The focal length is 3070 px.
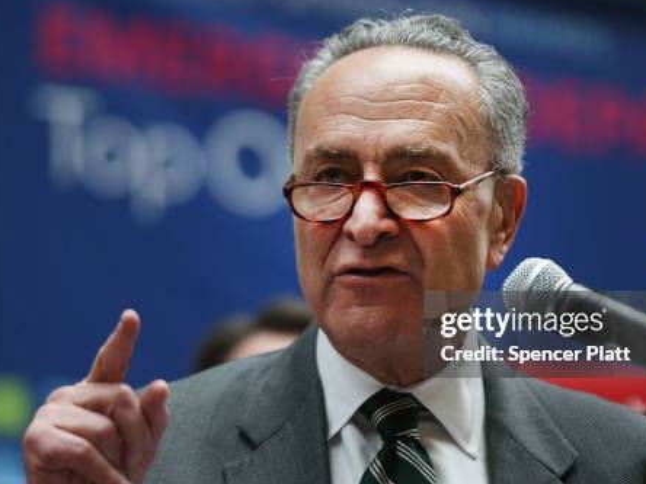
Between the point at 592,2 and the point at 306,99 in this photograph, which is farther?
the point at 592,2

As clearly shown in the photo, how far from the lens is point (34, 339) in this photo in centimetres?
928

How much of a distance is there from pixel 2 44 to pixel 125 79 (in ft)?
2.02

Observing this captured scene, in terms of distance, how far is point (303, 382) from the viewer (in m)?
4.88

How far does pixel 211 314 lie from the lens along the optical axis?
10.2 metres

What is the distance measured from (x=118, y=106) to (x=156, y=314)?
675 mm

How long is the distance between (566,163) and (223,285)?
148cm

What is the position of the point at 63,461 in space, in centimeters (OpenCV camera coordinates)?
(-33, 28, 387)

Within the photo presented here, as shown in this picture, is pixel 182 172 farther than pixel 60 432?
Yes

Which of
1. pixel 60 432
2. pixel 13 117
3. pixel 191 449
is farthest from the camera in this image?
pixel 13 117

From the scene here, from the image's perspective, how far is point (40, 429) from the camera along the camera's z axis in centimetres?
388

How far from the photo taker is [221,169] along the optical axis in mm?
10166

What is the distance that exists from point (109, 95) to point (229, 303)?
36.5 inches

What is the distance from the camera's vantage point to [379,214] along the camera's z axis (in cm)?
455

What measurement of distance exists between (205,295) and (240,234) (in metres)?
0.28

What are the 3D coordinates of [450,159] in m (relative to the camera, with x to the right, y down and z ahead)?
(0.20, -0.13, 4.74)

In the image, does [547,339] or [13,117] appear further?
[13,117]

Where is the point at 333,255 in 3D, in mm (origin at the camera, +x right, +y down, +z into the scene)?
(16, 20, 4633)

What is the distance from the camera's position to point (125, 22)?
9.91m

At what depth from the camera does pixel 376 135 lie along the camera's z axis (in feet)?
15.3

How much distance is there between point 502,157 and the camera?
496 cm

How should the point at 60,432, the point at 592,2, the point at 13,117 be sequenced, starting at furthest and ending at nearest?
the point at 592,2 > the point at 13,117 > the point at 60,432

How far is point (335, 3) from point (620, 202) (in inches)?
48.6
